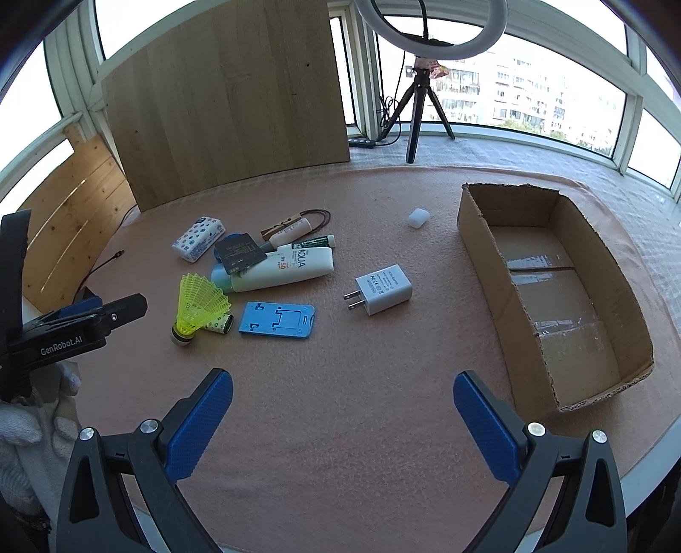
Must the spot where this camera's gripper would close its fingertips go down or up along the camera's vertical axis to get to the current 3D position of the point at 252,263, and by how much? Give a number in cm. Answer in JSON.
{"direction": "up", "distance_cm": 7.1}

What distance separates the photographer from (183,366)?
0.805 feet

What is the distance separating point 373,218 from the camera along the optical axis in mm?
340

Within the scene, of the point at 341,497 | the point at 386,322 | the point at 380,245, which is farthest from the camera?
the point at 380,245

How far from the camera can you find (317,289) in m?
0.282

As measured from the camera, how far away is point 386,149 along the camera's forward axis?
0.478 m

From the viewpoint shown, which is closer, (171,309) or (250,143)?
(171,309)

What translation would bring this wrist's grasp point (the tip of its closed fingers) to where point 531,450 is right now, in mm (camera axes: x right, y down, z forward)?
(54, 9, -78)

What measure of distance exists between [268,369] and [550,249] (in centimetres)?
37.0

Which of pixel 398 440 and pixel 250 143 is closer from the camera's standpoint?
pixel 398 440

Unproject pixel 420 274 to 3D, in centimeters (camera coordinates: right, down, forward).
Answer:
(8.5, -2.3, 27.5)

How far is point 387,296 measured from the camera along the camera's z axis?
9.45 inches

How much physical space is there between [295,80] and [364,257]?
1.169 ft

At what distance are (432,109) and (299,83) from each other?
32.9cm

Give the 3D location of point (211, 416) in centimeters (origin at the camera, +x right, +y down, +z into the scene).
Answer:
(-4.9, 4.6, 8.4)

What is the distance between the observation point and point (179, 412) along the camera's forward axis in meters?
0.070

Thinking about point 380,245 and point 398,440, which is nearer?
point 398,440

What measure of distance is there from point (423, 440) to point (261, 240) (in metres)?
0.308

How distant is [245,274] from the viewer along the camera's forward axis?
27.4 centimetres

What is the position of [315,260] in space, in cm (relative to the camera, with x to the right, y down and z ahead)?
(-2.8, -3.7, 27.8)

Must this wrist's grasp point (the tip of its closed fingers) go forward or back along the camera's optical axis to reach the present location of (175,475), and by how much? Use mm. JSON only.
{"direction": "back", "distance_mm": 76}

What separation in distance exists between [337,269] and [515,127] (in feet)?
2.159

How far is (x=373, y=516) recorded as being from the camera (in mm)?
147

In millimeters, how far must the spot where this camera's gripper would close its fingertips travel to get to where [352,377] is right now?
97

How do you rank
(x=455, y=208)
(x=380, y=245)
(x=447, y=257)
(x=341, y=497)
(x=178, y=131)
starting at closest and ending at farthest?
(x=341, y=497)
(x=447, y=257)
(x=380, y=245)
(x=455, y=208)
(x=178, y=131)

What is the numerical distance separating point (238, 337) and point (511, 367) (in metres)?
0.265

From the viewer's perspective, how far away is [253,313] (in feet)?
0.870
